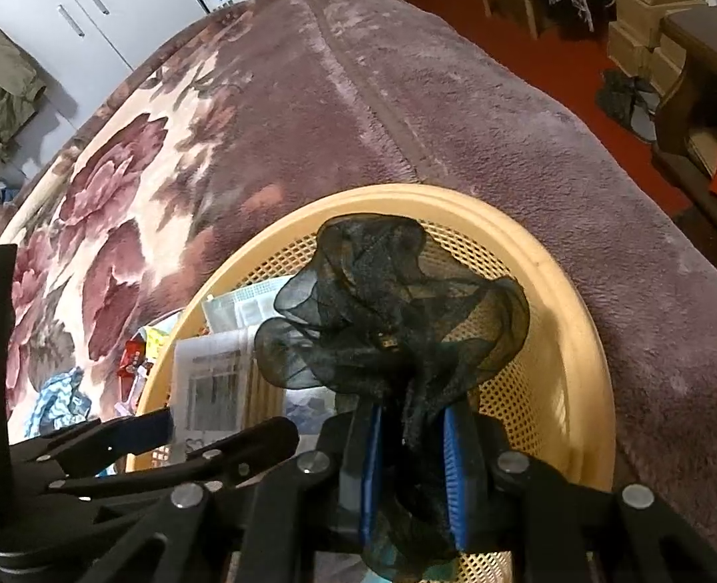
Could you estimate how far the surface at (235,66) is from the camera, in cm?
68.7 cm
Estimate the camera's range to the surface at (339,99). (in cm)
45.6 cm
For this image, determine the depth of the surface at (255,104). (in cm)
55.8 cm
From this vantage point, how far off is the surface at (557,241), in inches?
11.4 in
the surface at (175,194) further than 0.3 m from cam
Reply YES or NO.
YES
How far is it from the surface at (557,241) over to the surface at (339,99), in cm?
31.1 cm
